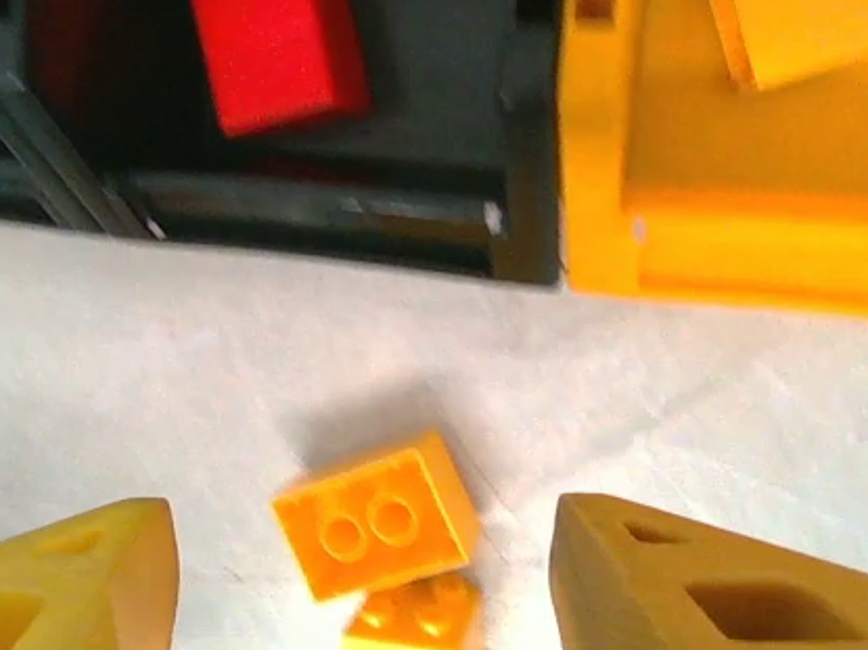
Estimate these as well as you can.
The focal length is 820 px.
Input: quick one: gripper goes right, does it move away from the yellow bin at pixel [862, 187]? Yes or no?
Output: no
Input: To put the yellow bin at pixel [862, 187] where the larger yellow-orange brick at pixel [383, 521] is, should it go right or left in the photo?
Output: left
Input: Can you tell if your hand is to the left of the yellow brick at pixel [415, 636]? Yes or no?
Output: yes
Input: Judging by the image, which way, down or up, should the larger yellow-orange brick at pixel [383, 521] go to reach the yellow brick at pixel [415, 636]?
Output: down
